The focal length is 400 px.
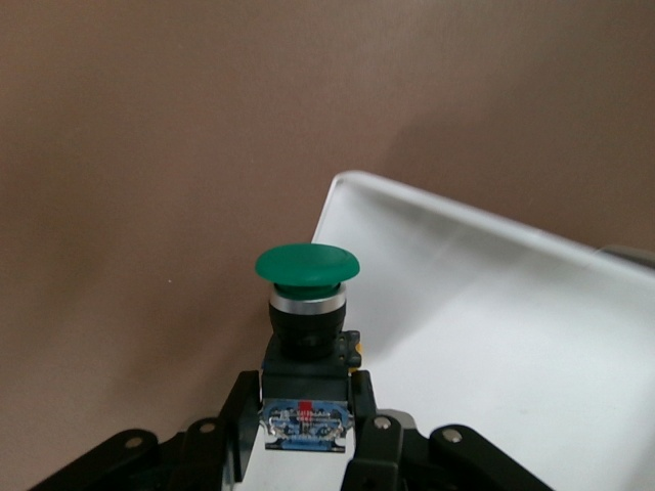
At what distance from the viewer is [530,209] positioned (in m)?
0.27

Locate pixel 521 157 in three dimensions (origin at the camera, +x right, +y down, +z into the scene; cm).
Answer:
(12.7, -6.0, 26.1)

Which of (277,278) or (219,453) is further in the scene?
(277,278)

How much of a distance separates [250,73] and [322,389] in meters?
0.20

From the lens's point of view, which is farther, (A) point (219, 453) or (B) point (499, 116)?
(B) point (499, 116)

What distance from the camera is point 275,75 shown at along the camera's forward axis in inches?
10.01

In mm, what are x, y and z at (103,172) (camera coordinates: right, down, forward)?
(-155, -51, 269)

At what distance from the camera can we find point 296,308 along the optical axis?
13.9 centimetres

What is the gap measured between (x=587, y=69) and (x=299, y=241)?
0.710ft

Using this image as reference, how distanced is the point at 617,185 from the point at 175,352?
332 mm

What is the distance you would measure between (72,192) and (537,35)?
32.4 cm

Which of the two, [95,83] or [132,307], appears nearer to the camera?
[95,83]

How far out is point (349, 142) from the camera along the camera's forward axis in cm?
26.2

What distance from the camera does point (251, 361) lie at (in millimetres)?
294

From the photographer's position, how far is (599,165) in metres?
0.26

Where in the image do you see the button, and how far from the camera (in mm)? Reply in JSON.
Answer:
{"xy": [307, 268], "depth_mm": 138}

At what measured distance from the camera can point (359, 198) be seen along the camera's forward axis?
0.874 ft

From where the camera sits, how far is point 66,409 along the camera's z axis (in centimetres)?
30.6
